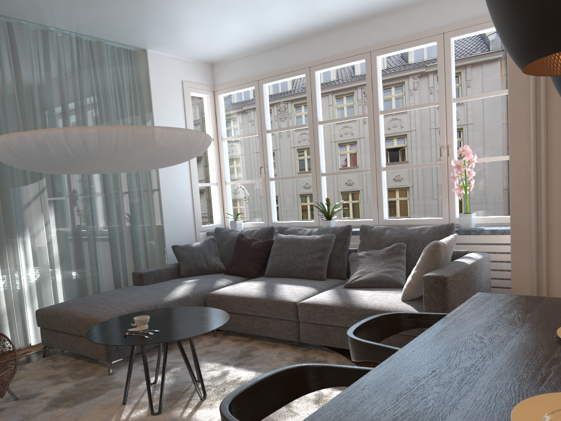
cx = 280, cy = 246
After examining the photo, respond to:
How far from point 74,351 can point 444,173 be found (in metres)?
3.41

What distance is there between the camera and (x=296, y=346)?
150 inches

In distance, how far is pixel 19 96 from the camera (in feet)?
13.2

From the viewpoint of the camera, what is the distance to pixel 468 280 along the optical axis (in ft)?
10.5

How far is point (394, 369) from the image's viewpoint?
1406mm

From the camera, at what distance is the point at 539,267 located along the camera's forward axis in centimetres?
309

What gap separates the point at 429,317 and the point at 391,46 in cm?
326

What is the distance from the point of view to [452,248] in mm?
3321

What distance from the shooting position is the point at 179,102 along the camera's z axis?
5403 mm

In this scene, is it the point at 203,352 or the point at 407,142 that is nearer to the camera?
the point at 203,352

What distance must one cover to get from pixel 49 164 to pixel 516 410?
2835 millimetres

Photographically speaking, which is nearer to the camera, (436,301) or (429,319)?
(429,319)

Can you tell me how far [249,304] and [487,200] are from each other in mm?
55646

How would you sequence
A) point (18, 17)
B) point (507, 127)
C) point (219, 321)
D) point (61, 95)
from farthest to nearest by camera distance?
point (507, 127) → point (61, 95) → point (18, 17) → point (219, 321)

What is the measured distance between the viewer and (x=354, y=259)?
4014 mm

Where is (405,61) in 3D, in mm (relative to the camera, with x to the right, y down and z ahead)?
(14861, -22145, 57766)

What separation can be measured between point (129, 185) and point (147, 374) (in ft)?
8.60

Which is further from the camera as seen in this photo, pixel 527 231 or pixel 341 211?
pixel 341 211

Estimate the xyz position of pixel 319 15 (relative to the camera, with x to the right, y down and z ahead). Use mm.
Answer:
(351, -2107, 4404)

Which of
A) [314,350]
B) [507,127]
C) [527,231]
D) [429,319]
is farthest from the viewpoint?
[507,127]

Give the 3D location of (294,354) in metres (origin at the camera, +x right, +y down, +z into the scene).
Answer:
(0.10, 0.80, 3.59)

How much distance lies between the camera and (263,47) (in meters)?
5.26

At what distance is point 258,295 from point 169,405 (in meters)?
1.24
